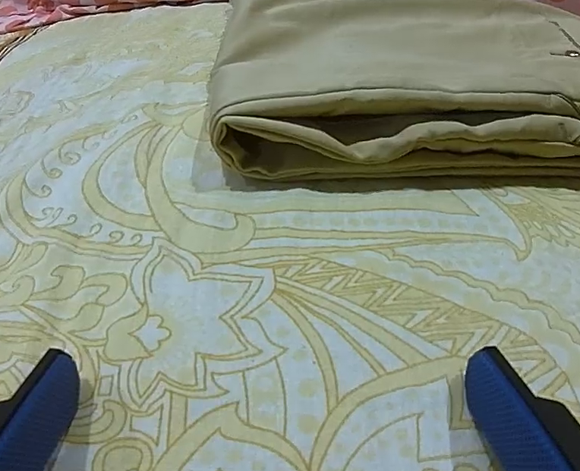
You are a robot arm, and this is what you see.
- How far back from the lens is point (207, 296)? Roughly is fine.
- about 13 centimetres
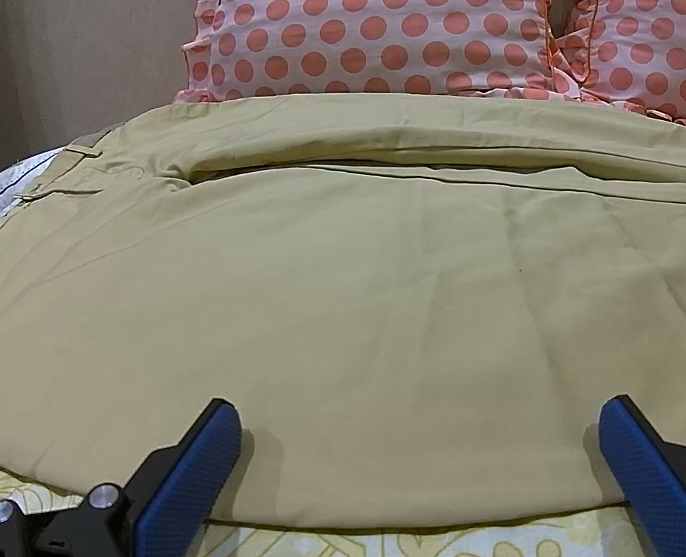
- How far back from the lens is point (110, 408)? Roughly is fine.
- about 13 centimetres
